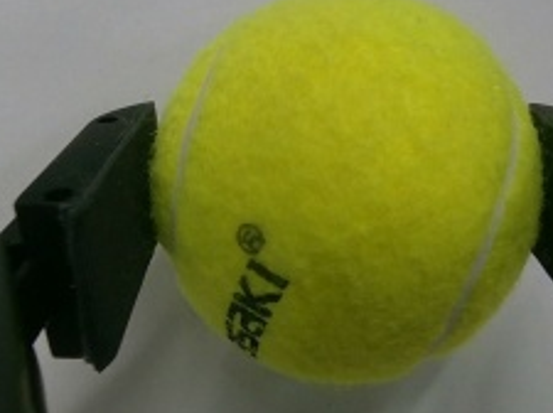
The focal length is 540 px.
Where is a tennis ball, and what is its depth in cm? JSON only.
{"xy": [345, 161], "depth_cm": 6.1}
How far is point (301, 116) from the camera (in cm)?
6.2
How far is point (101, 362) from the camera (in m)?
0.080
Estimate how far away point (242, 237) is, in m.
0.066
